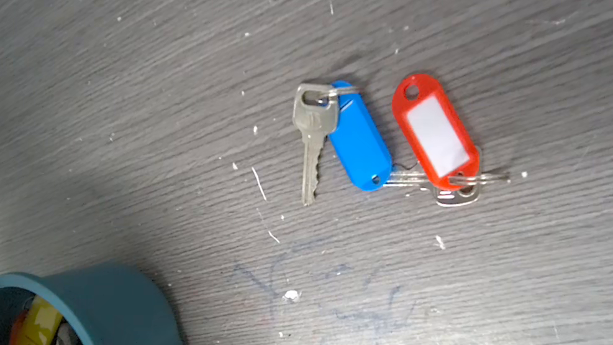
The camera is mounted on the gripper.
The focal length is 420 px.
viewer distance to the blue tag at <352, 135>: 0.186 m
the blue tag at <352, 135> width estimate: 0.021 m
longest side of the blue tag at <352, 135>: 0.038 m
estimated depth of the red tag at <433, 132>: 0.175 m
